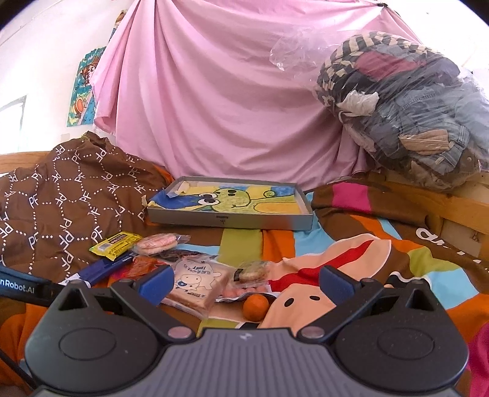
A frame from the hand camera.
[request] Judging by the image, how wide do you think the orange fruit @ <256, 307> is, in centimetres? No need to be exact. Number only.
[reply] 3
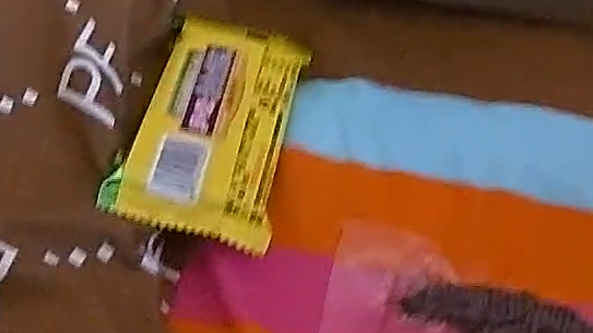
[request] Judging by the image, how wide do you think the yellow snack packet @ <208, 133> is, in centimetres? No need to be exact. Number only.
[reply] 5
